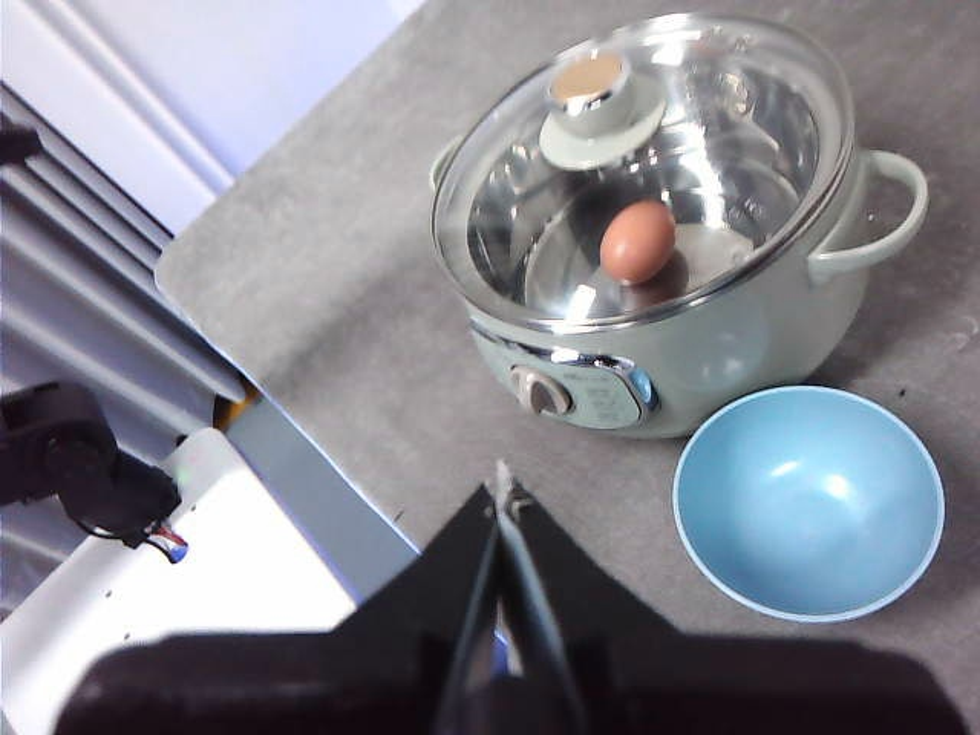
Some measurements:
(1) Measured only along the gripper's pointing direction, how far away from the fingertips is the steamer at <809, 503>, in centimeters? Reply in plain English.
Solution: The fingertips would draw even with the steamer at <809, 503> after a forward move of 20.5 centimeters.
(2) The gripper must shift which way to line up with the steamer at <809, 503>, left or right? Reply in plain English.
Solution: For alignment with the steamer at <809, 503>, the direction of travel is right.
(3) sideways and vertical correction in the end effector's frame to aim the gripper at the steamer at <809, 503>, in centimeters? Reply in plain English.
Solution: The sideways and vertical offset from the gripper's axis to the steamer at <809, 503> is 16.6 centimeters right and 13.2 centimeters down.
